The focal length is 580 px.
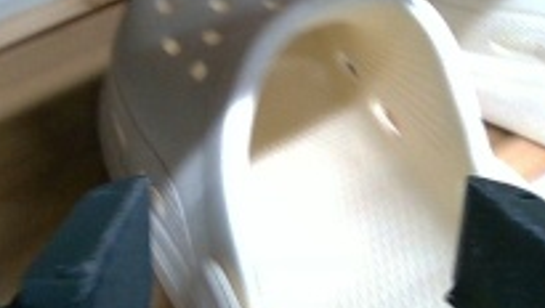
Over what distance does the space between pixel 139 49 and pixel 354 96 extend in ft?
0.273

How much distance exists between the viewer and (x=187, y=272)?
148 millimetres

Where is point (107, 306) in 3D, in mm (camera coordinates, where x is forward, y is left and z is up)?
(73, 21, -20)

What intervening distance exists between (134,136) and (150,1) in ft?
0.187

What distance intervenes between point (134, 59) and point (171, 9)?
0.077ft

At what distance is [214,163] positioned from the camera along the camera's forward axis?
0.137 metres

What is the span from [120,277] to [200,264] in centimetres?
5.7

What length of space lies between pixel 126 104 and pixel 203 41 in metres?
0.033

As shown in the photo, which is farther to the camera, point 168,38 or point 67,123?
point 67,123

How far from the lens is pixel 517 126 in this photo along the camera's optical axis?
0.806ft

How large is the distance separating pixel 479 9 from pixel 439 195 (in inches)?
2.98

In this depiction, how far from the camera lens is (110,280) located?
75 millimetres

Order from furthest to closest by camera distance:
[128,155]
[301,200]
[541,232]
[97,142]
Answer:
[97,142] > [301,200] > [128,155] > [541,232]

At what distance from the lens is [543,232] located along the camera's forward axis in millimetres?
81

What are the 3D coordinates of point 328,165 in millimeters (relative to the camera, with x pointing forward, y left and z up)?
(226, -21, -5)

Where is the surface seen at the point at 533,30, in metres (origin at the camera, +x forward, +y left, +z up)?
(0.222, -0.098, 0.046)

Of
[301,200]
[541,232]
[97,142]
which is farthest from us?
[97,142]

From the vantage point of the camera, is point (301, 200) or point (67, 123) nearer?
point (301, 200)

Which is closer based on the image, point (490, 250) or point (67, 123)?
point (490, 250)

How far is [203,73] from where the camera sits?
0.184 m

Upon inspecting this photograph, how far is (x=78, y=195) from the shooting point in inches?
9.16

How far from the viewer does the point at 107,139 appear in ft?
0.705

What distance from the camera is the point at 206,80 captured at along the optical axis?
181mm
